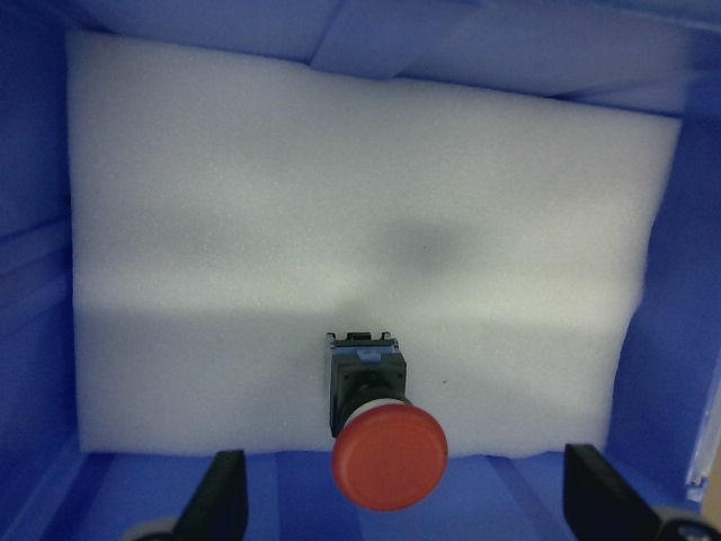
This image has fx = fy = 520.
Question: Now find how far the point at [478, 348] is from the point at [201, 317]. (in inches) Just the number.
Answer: 5.1

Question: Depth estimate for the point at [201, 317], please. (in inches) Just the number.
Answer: 8.9

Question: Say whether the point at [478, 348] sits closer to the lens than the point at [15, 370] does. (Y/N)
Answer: N

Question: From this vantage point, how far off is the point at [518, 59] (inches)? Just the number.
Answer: 6.4

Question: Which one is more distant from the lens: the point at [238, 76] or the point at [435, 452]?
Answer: point at [238, 76]

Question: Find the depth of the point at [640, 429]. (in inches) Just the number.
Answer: 10.2

